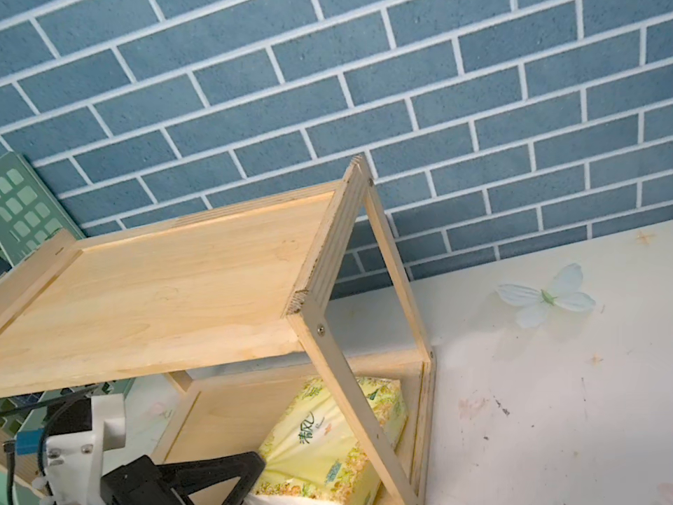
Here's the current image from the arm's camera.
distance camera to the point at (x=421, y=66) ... 52 centimetres.
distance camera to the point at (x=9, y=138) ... 66 centimetres.
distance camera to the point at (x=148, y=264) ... 42 centimetres.
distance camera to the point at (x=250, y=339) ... 28 centimetres.
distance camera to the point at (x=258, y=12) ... 53 centimetres.
